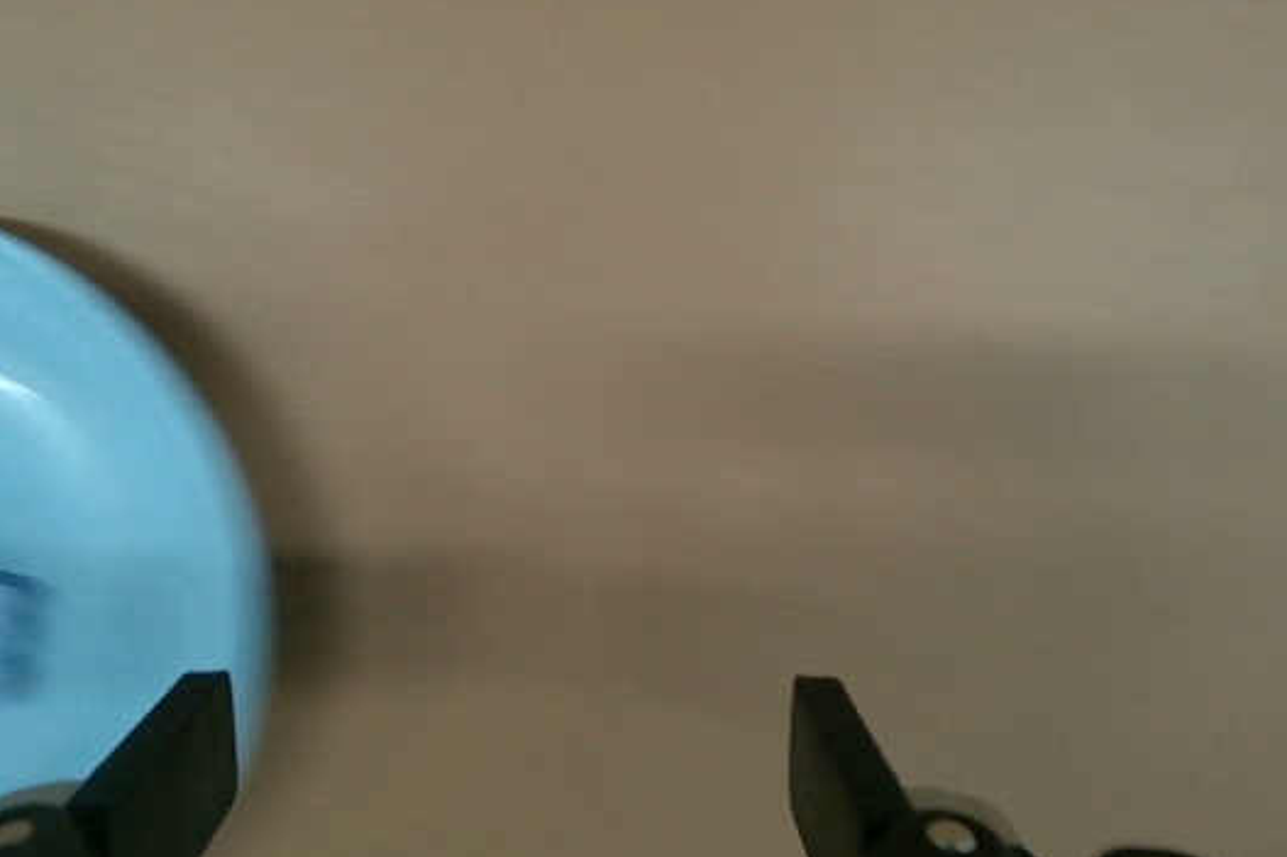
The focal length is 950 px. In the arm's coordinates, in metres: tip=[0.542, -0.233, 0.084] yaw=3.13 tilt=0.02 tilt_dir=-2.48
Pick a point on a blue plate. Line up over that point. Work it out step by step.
Blue plate: at (23, 545)
Where the gripper would land: (528, 578)
Error right in the picture ≈ -0.133 m
Error up in the picture ≈ 0.012 m
Picture right, in the arm's axes = (cos(yaw), sin(yaw)) = (cos(3.13), sin(3.13)) = (-1.000, 0.012)
Picture up, in the arm's axes = (-sin(yaw), cos(yaw)) = (-0.012, -1.000)
Move = error right · picture right + error up · picture up = -0.133 · (-1.000, 0.012) + 0.012 · (-0.012, -1.000) = (0.133, -0.014) m
New position = tip + move = (0.542, -0.233) + (0.133, -0.014) = (0.675, -0.247) m
Distance to move = √(0.133² + (-0.014)²) = 0.134 m
Lined up already (within 0.02 m)? 0.134 ≥ 0.02, so no
